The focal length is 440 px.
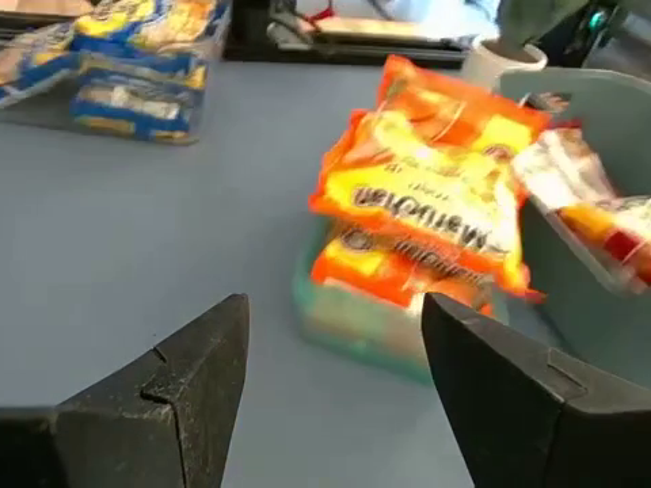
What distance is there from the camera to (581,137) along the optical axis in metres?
0.463

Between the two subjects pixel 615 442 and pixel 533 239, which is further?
pixel 533 239

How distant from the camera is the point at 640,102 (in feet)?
1.408

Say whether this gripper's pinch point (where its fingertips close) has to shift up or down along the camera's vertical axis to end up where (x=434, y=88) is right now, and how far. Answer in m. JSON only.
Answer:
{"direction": "up", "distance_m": 0.130}

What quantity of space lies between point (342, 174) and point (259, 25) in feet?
1.283

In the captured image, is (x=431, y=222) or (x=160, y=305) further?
(x=160, y=305)

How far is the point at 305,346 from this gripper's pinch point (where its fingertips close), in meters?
0.197

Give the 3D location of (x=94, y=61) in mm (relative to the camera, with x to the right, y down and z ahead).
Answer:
(-206, -163, 380)

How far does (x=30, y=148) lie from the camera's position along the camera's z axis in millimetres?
384

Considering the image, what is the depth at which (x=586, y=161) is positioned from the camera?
43.2cm

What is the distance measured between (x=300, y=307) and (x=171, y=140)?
24.0 cm

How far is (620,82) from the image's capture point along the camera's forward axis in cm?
43.0

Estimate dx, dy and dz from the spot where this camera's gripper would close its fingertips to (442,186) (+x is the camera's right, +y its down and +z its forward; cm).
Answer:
(6.5, -5.2, 15.8)

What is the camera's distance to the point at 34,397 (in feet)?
0.789

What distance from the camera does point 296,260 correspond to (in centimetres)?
35.1

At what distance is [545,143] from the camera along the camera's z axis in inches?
16.91

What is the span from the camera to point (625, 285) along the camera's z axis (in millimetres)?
296

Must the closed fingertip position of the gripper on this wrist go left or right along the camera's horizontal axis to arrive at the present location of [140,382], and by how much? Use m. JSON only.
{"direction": "left", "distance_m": 0.032}

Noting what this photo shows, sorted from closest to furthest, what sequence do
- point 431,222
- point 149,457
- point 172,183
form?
point 149,457, point 431,222, point 172,183

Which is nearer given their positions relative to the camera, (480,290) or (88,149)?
(480,290)

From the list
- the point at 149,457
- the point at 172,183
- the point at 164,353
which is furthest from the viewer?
the point at 172,183

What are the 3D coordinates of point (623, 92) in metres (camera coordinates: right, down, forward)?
(0.286, -0.145, 0.434)

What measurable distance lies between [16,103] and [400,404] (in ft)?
1.416

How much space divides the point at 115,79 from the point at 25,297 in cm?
21.5

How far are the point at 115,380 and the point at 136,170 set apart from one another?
36.7 cm

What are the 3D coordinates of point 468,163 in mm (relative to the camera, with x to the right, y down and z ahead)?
(96, -55, 302)

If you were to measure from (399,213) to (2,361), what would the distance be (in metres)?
0.249
